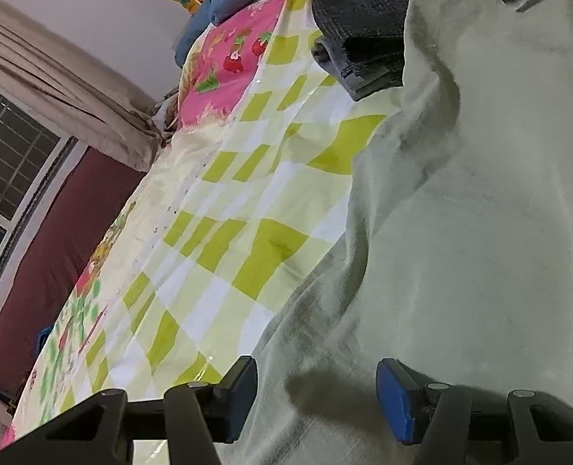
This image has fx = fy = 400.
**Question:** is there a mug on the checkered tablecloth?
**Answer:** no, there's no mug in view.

**Question:** Report the depth value at the point at (x=210, y=222). Tell me briefly.
**Answer:** 19.0 inches, roughly.

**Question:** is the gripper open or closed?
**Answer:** it's open

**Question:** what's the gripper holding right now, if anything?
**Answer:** it doesn't look like it's holding anything.

**Question:** Is it the dark grey garment at (x=365, y=24) or the point at (x=546, y=330) that's closer to the camera? Tell me briefly.
**Answer:** It's the point at (x=546, y=330).

